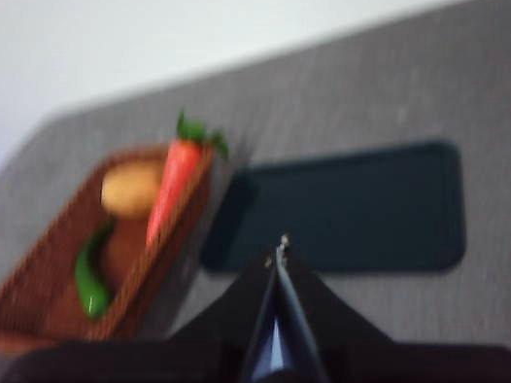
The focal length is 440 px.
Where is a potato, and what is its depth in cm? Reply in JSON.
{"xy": [131, 187], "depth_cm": 52.2}
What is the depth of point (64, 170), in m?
0.779
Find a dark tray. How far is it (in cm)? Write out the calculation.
Position in the image: (348, 208)
Edges: (220, 208), (463, 206)
Size in pixels = √((463 - 220)² + (208 - 206)²) = 243 px
Physical size ≈ 27.1 cm
Depth = focal length · physical size / size in pixels = 440 · 27.1 / 243 = 49.1 cm
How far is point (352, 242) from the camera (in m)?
0.415
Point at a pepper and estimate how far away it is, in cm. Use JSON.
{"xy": [92, 281], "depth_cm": 48.3}
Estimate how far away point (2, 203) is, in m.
0.782
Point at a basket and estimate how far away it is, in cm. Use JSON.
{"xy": [36, 306], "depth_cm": 49.7}
